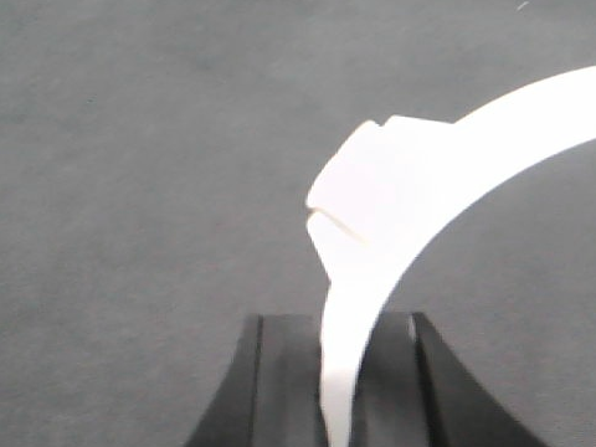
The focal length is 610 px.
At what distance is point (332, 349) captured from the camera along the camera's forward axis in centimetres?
10.3

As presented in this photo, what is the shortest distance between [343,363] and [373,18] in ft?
2.327

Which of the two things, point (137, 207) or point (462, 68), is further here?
point (462, 68)

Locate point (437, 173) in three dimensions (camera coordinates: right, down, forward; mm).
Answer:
(24, -9, 104)

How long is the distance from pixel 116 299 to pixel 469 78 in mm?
429

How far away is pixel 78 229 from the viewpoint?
51.7cm

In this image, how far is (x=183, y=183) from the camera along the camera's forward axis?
1.813 ft

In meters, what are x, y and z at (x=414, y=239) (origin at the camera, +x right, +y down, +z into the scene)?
(0.020, 0.003, 0.104)

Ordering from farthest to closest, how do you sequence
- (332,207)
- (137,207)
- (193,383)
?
(137,207) > (193,383) > (332,207)

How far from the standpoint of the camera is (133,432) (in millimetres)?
392

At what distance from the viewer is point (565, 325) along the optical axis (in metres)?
0.438

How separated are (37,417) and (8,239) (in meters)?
0.169

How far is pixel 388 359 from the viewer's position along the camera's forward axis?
0.343 ft

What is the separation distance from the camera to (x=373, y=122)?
0.615 m

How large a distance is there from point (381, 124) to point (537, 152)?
52.0 cm

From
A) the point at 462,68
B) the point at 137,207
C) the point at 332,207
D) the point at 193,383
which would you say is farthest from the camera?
the point at 462,68

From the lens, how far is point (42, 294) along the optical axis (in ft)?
1.546

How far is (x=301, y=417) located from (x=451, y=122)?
553 millimetres

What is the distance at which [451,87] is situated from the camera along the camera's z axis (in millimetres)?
647

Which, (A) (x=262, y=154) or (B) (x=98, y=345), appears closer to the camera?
(B) (x=98, y=345)

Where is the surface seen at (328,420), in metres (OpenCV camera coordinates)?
(0.005, 0.030, 0.097)

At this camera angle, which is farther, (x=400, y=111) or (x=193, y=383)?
(x=400, y=111)

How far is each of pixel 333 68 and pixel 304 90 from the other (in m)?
0.051
